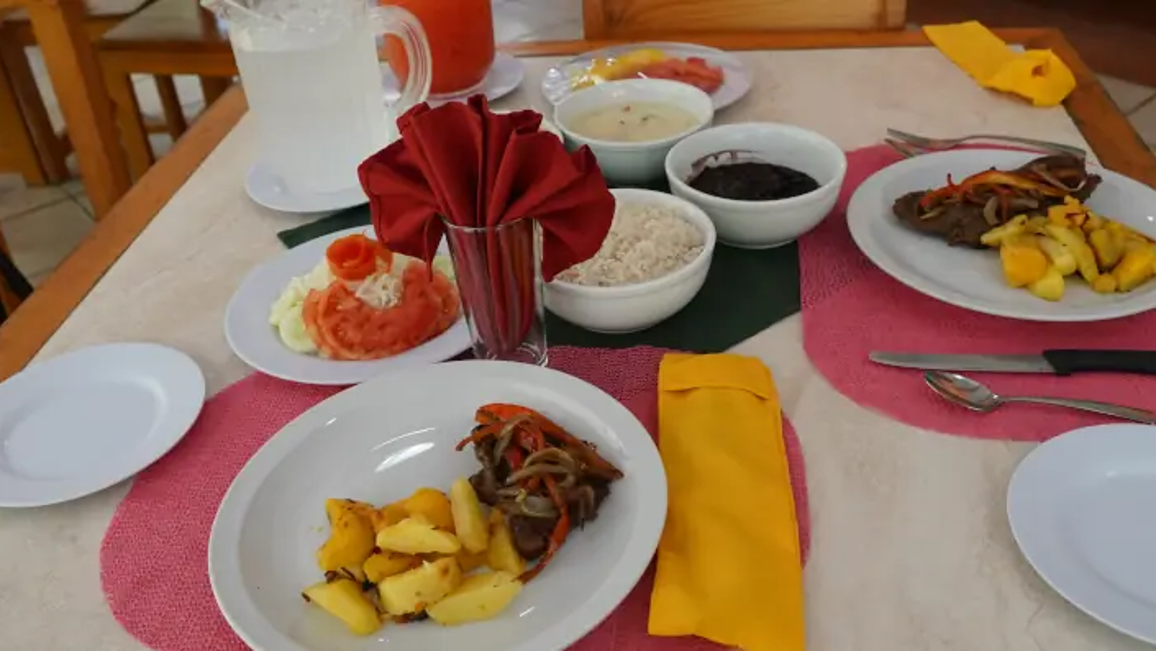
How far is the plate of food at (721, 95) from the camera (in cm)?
122.3
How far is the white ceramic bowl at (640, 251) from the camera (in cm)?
77.1
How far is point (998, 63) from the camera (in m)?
1.186
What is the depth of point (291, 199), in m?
1.015
